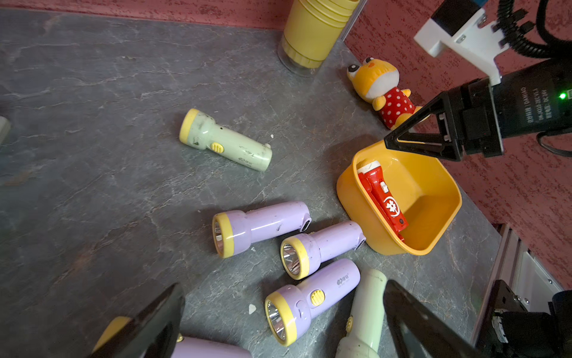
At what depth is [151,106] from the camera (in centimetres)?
28.6

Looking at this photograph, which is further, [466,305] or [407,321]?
[466,305]

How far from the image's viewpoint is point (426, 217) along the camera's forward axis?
0.373 meters

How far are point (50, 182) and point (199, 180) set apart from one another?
14.0 cm

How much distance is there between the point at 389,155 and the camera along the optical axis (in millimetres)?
448

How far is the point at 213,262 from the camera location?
0.228 metres

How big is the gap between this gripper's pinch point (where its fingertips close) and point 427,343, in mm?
56

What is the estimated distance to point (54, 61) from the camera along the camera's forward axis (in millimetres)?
260

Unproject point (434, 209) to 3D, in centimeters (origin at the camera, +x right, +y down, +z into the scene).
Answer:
(29.2, 5.7, 38.8)

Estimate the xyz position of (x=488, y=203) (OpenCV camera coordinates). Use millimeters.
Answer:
(564, 65, 553)

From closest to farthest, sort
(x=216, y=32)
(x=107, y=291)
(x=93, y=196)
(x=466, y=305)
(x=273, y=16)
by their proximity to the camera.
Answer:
(x=107, y=291) < (x=93, y=196) < (x=466, y=305) < (x=216, y=32) < (x=273, y=16)

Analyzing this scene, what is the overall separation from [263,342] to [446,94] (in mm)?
297

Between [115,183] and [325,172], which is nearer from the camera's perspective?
[115,183]

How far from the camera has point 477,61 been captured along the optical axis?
0.629 feet

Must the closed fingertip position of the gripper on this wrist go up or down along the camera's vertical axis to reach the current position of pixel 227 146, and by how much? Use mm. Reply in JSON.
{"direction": "up", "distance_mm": 89}

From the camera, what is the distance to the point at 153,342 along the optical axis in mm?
75

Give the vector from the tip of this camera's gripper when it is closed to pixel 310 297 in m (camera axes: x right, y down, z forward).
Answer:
(0.028, 0.068, 0.117)

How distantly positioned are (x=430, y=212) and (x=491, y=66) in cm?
26.9

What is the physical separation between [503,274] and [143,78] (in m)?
0.767

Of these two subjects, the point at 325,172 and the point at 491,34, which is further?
the point at 325,172

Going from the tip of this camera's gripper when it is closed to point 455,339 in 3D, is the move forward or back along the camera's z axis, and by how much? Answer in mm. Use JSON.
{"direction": "back", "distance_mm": 33}

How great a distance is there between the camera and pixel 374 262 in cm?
31.5

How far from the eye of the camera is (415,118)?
0.227 m

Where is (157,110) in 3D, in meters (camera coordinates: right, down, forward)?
(-0.180, -0.090, 0.287)

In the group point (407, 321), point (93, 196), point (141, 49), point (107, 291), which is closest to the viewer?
point (407, 321)

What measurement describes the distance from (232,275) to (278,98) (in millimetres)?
310

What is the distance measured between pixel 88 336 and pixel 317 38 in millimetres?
502
